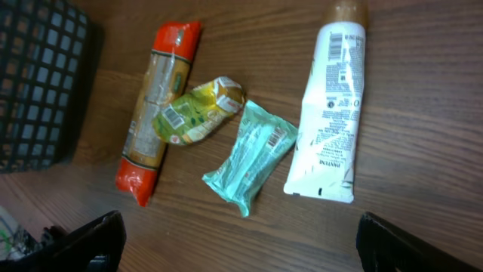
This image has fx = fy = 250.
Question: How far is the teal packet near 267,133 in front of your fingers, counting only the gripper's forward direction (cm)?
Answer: 20.5

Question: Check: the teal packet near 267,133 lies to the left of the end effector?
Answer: nope

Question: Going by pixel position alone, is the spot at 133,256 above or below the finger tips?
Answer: below

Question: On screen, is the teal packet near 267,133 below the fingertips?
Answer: nope

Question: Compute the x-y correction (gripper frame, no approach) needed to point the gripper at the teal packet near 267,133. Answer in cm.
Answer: 3.3 to the right and 5.3 down

